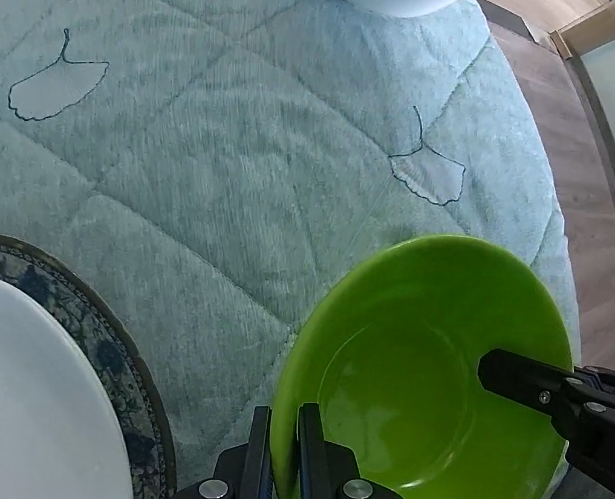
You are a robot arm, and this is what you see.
Where along the depth axis is the spot at x=219, y=110, counting from the camera? Answer in centimetres. Round it.
17
Quick one: depth of the spot at x=270, y=371? Answer in centimetres. Round it.
16
The spot at x=507, y=490 vs the spot at x=439, y=77: is the first one nearer the camera? Answer yes or no.
yes
Could you work out the distance between the spot at x=501, y=276 and the spot at x=219, y=110? Answer in centimetres. Round it.
14
distance camera the spot at x=458, y=339
Answer in centimetres. Round it.
15
